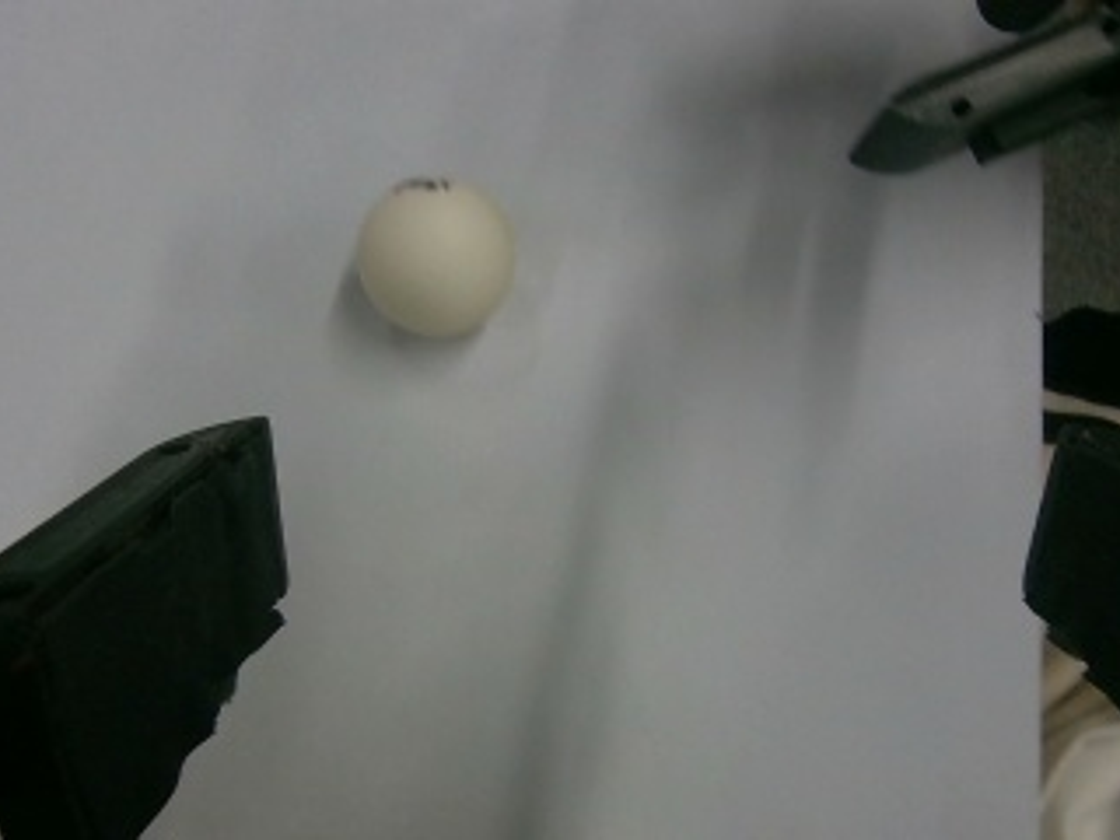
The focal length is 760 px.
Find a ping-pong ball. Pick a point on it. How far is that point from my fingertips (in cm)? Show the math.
Where the fingertips would meet: at (649, 471), depth ≈ 11.4 cm
Ping-pong ball: at (439, 232), depth ≈ 18.0 cm
Ahead = object depth - fingertip depth = 18.0 - 11.4 = 6.6 cm
Right of the fingertips ≈ -4.4 cm
Down from the fingertips ≈ -5.2 cm
Distance = sqrt(ahead^2 + right^2 + down^2) = sqrt(6.6^2 + (-4.4)^2 + (-5.2)^2) = 9.5 cm
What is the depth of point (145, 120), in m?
0.222
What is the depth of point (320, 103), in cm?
23.1
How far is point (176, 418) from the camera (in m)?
0.198
